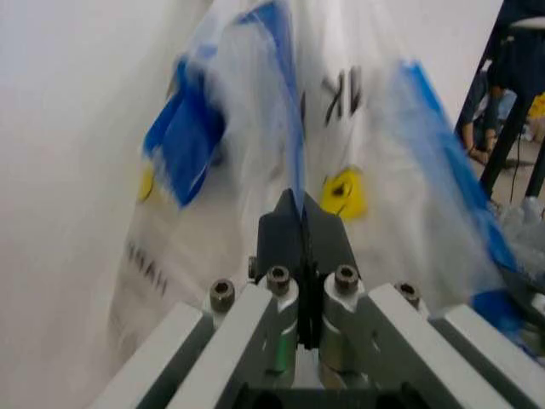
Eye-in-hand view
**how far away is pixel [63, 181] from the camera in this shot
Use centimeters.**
26.5 centimeters

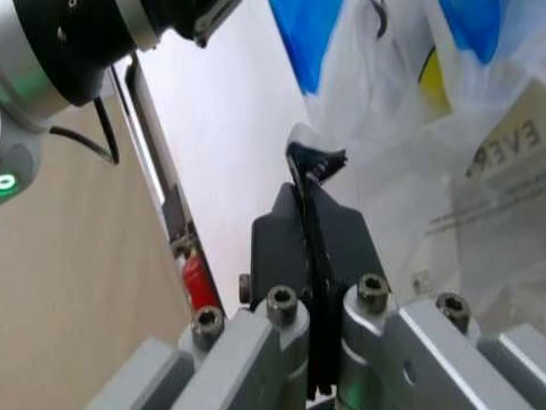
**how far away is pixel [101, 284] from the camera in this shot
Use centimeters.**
202.1 centimeters

